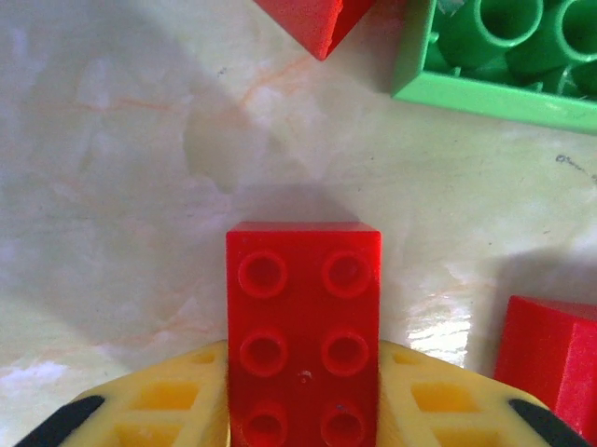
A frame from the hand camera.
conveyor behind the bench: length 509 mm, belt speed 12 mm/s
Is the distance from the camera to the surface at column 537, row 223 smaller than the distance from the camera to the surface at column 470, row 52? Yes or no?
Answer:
no
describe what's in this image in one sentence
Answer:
A yellow gripper holds a red toy building brick above a pale marbled surface, with other red pieces and a green brick lying around it.
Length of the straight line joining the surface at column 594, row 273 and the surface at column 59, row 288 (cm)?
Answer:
14.0
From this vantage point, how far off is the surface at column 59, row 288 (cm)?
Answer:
9.2
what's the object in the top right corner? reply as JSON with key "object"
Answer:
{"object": "green toy building brick"}
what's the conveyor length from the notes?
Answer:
509 mm
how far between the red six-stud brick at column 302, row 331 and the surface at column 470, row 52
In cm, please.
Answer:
6.7
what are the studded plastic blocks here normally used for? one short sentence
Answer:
They're toy bricks that snap together to build things.
